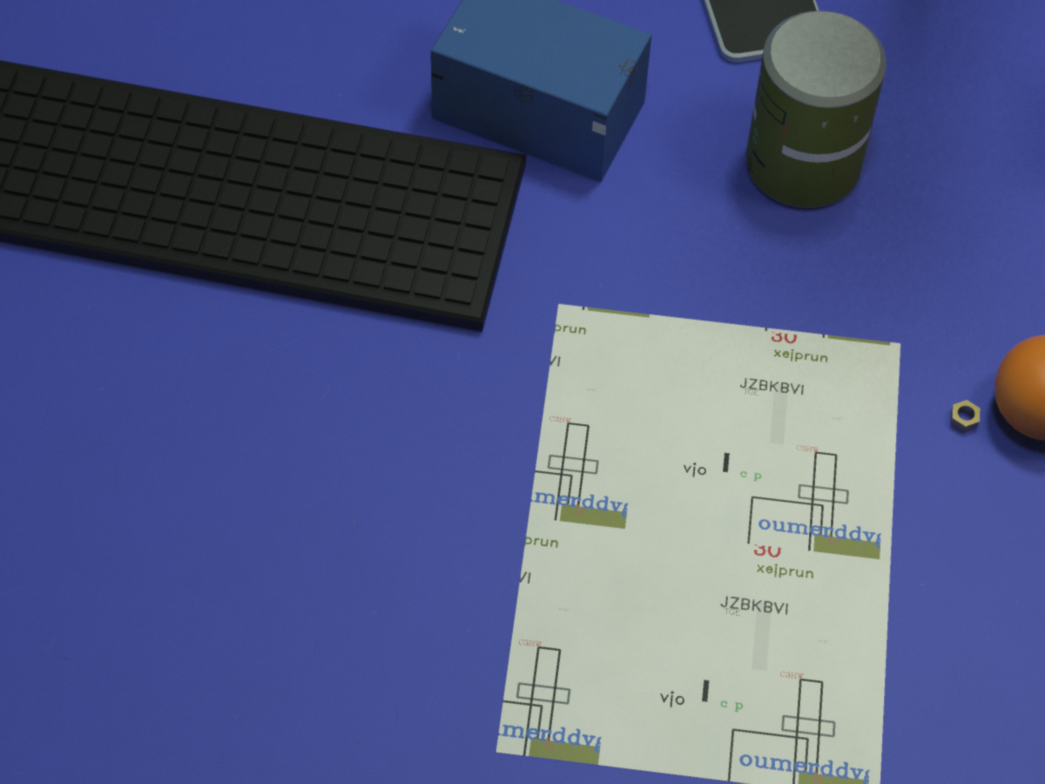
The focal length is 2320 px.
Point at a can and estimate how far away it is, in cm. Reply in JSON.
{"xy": [814, 108], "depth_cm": 138.0}
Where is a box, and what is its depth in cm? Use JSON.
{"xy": [541, 79], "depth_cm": 143.0}
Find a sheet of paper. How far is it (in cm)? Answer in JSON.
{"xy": [707, 552], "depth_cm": 134.0}
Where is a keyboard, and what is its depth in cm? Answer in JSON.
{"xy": [253, 195], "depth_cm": 144.4}
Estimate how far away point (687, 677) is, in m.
1.298
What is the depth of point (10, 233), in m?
1.431
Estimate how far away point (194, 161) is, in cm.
145.7
